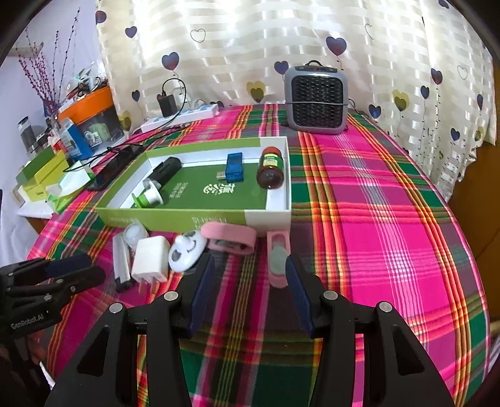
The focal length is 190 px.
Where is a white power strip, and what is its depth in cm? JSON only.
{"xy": [209, 110], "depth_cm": 47.1}
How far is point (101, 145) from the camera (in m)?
0.504
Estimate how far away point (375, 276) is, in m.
0.129
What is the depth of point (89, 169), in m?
0.328
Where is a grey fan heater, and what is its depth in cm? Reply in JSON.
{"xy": [316, 102], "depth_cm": 28.1}
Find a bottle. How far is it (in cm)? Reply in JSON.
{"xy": [269, 172], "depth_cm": 20.7}
